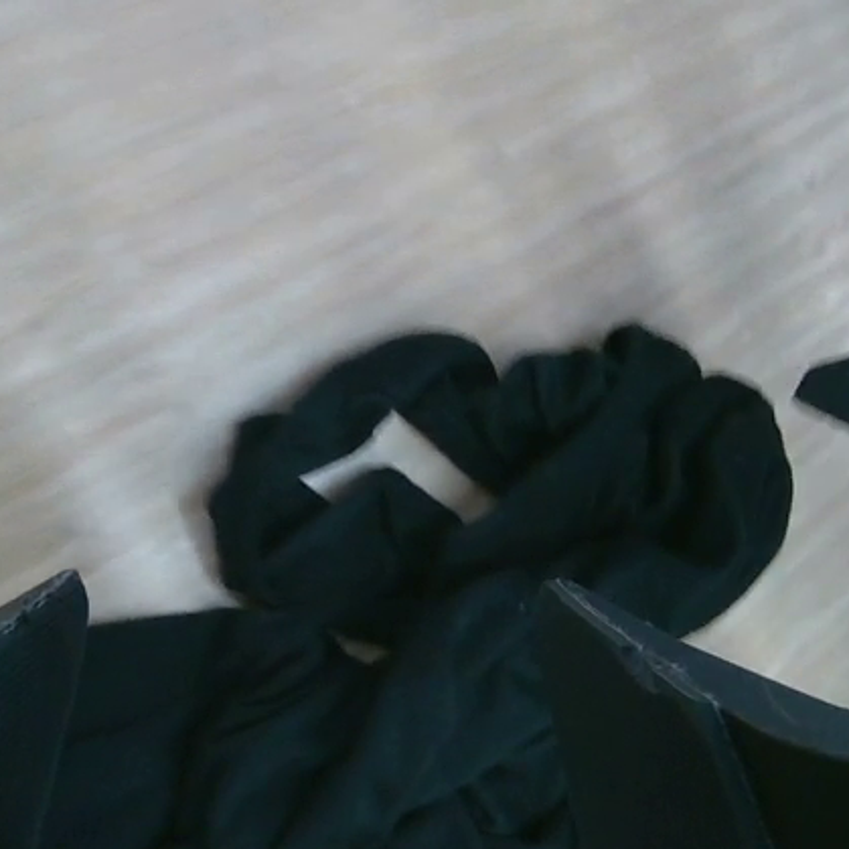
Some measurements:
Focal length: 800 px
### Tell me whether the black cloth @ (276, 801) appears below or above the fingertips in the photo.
Below

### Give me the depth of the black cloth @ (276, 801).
23.8 cm

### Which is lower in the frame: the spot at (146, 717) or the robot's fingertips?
The spot at (146, 717)

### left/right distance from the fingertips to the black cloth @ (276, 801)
Left: 1.4 cm

